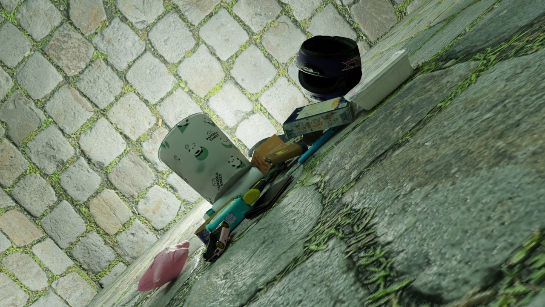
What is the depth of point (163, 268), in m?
0.997
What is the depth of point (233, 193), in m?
1.165
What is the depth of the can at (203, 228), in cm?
109.8
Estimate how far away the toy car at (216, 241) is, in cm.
88.6
